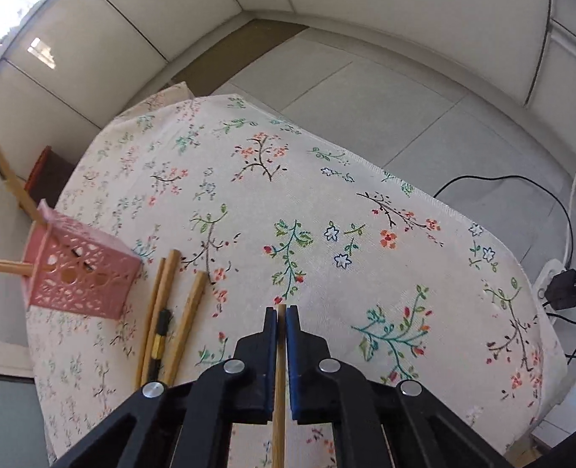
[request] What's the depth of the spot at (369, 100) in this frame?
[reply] It's 49.9 cm away.
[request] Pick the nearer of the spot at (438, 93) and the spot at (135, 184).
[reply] The spot at (135, 184) is closer.
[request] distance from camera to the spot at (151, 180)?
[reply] Depth: 24.5 cm.
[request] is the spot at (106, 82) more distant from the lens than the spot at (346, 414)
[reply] Yes.
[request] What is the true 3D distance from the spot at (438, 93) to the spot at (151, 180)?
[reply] Approximately 58.2 cm.
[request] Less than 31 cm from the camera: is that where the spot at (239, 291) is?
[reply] Yes.
